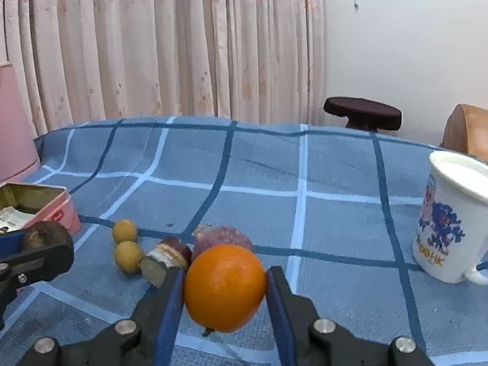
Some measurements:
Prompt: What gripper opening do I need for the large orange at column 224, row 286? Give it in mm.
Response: ~33 mm

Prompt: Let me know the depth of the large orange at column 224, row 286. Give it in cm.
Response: ~10.5 cm

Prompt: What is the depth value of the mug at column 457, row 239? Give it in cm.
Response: ~16.1 cm

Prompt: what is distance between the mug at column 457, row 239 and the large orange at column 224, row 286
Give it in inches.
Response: ~7.8 in

